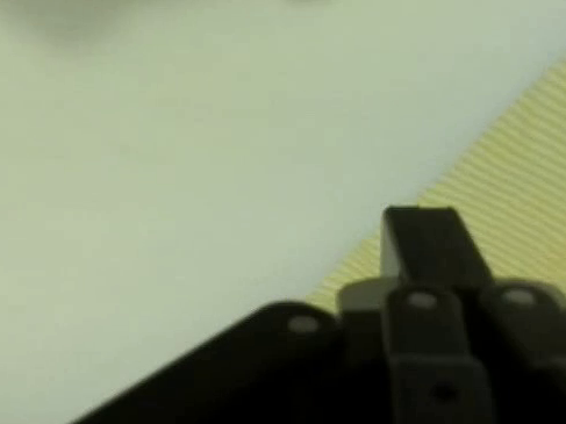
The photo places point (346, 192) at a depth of 37.3 centimeters.
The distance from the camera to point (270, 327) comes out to 12.0 centimeters.
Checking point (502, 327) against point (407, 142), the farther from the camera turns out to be point (407, 142).
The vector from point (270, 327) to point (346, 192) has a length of 25.6 centimeters.
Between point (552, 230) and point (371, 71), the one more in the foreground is point (371, 71).
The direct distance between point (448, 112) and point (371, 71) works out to 4.9 centimeters.
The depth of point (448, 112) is 36.4 centimeters.
